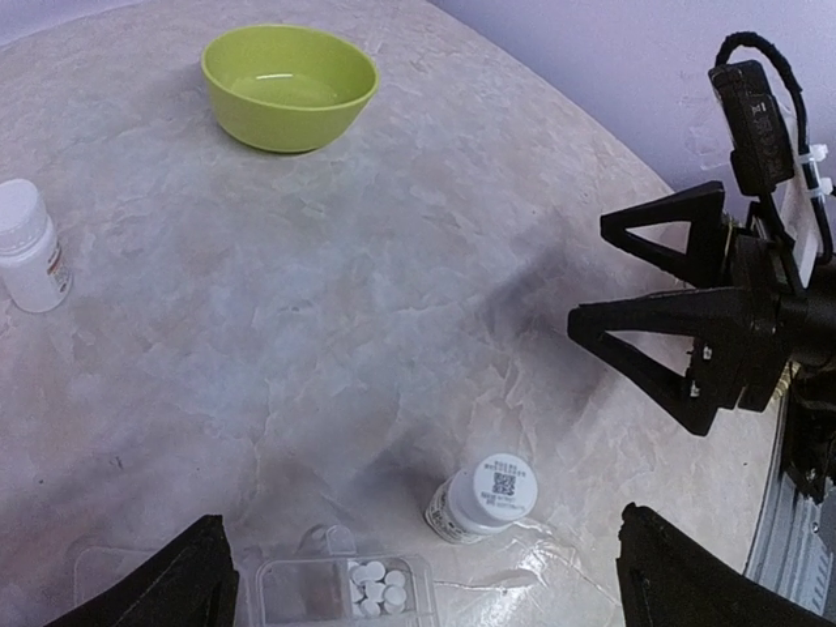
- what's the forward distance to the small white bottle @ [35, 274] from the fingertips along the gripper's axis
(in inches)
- Around 3.1 in to go.
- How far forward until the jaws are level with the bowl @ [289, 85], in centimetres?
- I'd say 27.0 cm.
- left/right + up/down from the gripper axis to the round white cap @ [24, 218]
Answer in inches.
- Aligning the claw with the round white cap @ [24, 218] in the gripper's frame takes 6.0 in to the left and 2.5 in up.
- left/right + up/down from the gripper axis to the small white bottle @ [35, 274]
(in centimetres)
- In the gripper's frame, pointing the fingers straight at the small white bottle @ [35, 274] calls for a shift of 16.3 cm to the left and 3.7 cm up.
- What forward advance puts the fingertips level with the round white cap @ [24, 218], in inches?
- Around 2.8 in forward.
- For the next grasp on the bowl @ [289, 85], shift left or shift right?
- From what I can see, left.
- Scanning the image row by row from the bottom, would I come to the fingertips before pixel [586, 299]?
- Yes.
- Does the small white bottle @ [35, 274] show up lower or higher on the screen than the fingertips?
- The small white bottle @ [35, 274] is higher in the shot.
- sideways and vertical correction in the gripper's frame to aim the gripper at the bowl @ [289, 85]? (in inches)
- To line the gripper up with the bowl @ [289, 85] in its own frame, it should move 3.6 in to the left and 4.1 in up.
